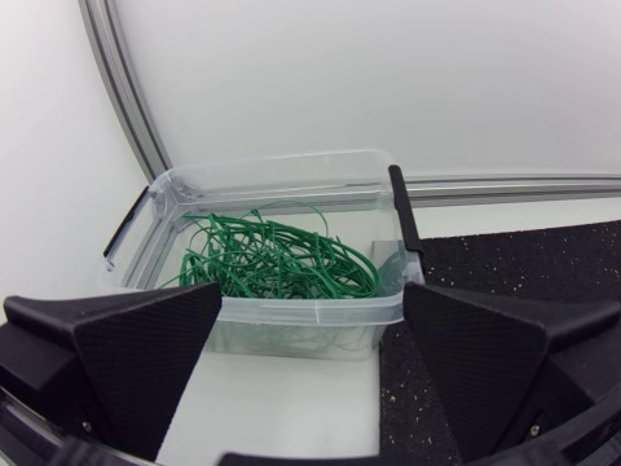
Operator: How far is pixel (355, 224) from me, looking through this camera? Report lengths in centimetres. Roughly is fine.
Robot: 47
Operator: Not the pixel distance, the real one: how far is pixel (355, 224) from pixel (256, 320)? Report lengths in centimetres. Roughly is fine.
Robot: 31
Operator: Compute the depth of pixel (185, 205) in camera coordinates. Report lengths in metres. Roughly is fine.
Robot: 0.35
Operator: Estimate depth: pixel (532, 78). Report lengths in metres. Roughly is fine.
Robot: 0.32
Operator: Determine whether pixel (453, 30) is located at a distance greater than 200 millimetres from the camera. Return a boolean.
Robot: True
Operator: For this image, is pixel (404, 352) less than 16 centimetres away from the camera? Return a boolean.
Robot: False
